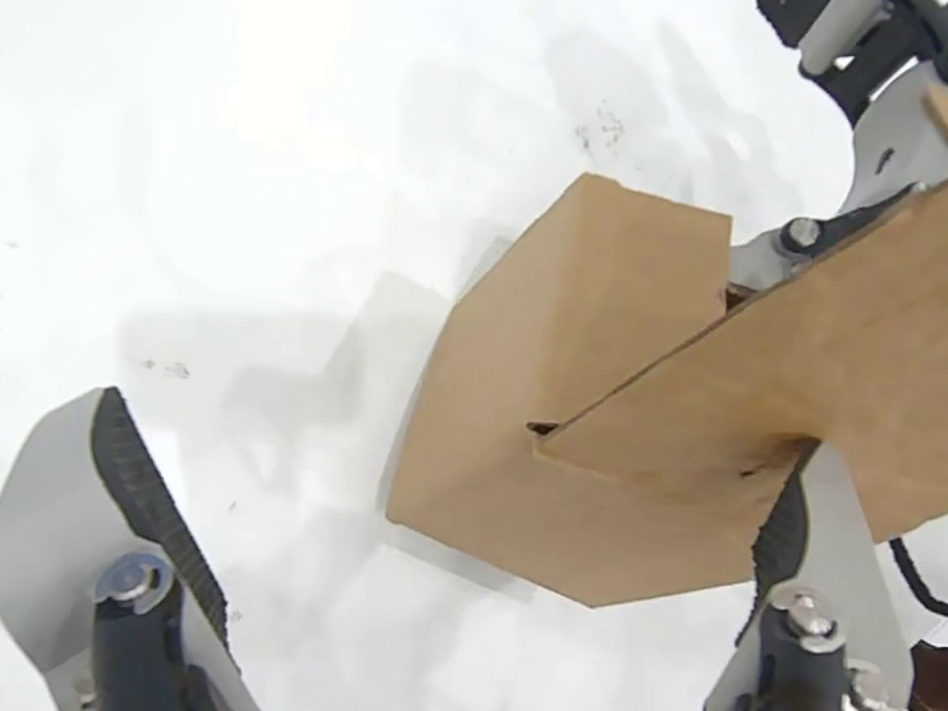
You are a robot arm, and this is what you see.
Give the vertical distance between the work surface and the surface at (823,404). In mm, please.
132
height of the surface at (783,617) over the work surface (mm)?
151
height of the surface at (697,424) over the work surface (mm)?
120
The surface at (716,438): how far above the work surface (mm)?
119
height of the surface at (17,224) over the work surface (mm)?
0
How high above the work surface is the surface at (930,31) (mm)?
104
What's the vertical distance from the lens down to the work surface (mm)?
212
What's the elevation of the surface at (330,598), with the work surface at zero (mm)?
0
